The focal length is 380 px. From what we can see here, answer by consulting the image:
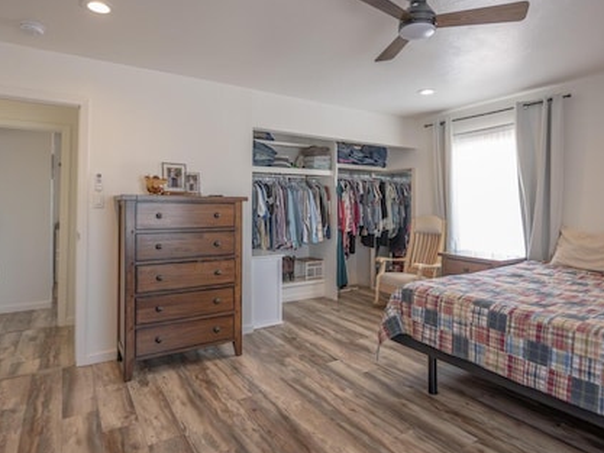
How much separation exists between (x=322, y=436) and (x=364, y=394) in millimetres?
535

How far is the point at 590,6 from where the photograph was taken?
2.08 metres

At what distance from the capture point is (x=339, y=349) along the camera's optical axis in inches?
129

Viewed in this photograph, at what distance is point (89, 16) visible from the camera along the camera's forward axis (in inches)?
85.9

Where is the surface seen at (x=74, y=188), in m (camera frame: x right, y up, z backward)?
(-2.16, 0.37, -3.59)

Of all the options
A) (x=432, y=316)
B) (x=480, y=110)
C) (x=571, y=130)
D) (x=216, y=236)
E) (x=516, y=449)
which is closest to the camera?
(x=516, y=449)

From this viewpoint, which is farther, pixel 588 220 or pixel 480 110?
pixel 480 110

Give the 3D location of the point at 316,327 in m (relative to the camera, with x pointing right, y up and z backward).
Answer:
(0.14, -0.97, -3.82)

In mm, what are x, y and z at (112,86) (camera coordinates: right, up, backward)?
(-1497, 1116, -2933)

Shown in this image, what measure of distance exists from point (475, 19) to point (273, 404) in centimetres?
241

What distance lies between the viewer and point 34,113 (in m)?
3.52

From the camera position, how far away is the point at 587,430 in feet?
7.19

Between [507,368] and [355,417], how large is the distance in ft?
2.85

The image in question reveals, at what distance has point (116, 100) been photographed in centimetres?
296

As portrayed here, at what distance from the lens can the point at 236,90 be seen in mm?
3522

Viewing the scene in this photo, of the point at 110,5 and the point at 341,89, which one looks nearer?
the point at 110,5

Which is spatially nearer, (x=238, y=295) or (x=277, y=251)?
(x=238, y=295)

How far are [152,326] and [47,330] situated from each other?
5.27 ft

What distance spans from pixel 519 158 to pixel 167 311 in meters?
3.48

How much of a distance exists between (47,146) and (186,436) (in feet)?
12.0

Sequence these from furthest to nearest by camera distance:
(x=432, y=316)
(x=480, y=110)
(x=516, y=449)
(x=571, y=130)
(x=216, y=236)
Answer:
(x=480, y=110) → (x=571, y=130) → (x=216, y=236) → (x=432, y=316) → (x=516, y=449)

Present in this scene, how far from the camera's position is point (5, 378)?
2.67 meters

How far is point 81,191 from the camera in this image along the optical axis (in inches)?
113
